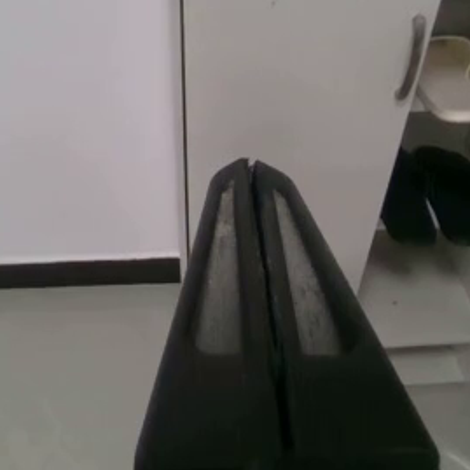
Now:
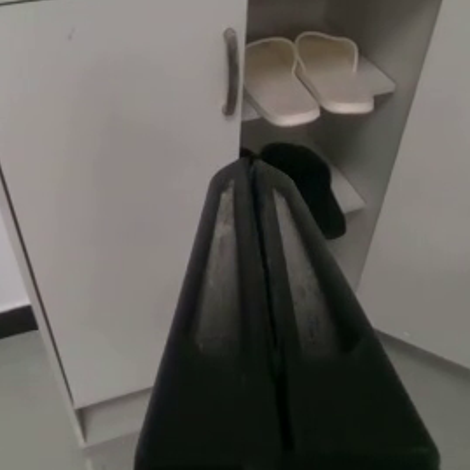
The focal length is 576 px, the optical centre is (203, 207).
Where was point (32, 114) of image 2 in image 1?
[226, 69]
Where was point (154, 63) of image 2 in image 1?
[343, 39]
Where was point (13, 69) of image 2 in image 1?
[220, 26]
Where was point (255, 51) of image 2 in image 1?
[433, 47]
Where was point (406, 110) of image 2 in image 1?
out of view
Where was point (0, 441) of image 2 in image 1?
[120, 372]
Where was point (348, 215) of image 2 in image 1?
out of view
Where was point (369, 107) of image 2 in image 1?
out of view
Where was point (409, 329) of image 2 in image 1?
out of view
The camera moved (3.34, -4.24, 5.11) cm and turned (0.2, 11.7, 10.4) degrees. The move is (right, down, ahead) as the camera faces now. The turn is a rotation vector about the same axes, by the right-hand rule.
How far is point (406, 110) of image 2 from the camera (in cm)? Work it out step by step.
In image 1: out of view, so can't triangulate
Depth by eye ≈ 71.5 cm
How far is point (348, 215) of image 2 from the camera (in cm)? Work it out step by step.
In image 1: out of view, so can't triangulate
Depth by eye ≈ 88.3 cm
